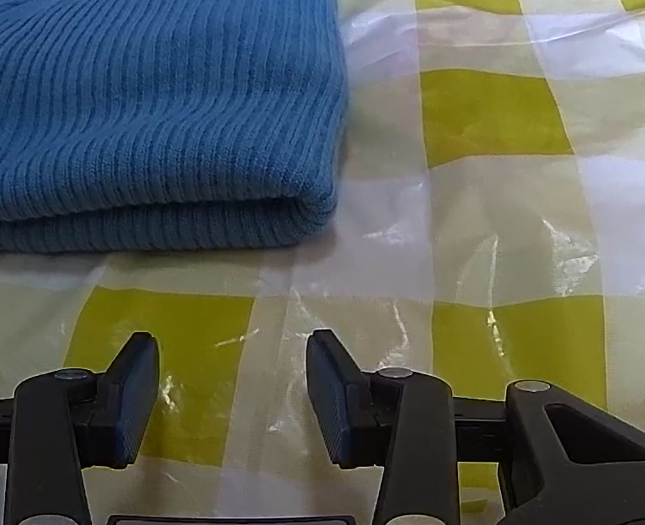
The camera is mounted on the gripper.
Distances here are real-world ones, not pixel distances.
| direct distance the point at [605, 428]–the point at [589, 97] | 193 mm |
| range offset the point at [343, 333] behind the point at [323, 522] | 124 mm |
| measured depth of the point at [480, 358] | 179 mm |
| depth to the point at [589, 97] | 237 mm |
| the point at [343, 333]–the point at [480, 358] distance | 41 mm |
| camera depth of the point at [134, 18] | 228 mm |
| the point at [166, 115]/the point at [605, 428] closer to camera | the point at [605, 428] |
